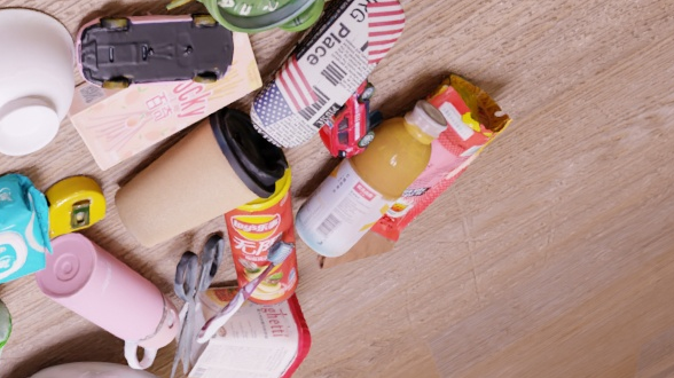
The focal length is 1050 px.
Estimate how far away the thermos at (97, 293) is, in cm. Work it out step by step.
Edges: (52, 240), (173, 341)
Real span across the view ≈ 15.6 cm
Apparent span = sqrt((173 - 52)^2 + (341 - 240)^2) = 158 px
Distance from the camera = focal length * real span / apparent span = 1050 * 15.6 / 158 = 103.7 cm
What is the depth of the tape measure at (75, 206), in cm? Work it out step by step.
Edges: (48, 214), (105, 198)
Real span across the view ≈ 5.3 cm
Apparent span = sqrt((105 - 48)^2 + (214 - 198)^2) = 59 px
Distance from the camera = focal length * real span / apparent span = 1050 * 5.3 / 59 = 94.3 cm
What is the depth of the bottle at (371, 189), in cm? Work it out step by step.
Edges: (437, 108), (307, 246)
Real span across the view ≈ 19.0 cm
Apparent span = sqrt((437 - 307)^2 + (246 - 108)^2) = 190 px
Distance from the camera = focal length * real span / apparent span = 1050 * 19.0 / 190 = 105.0 cm
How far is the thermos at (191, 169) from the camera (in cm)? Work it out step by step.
Edges: (133, 238), (263, 136)
Real span across the view ≈ 14.7 cm
Apparent span = sqrt((263 - 133)^2 + (238 - 136)^2) = 165 px
Distance from the camera = focal length * real span / apparent span = 1050 * 14.7 / 165 = 93.5 cm
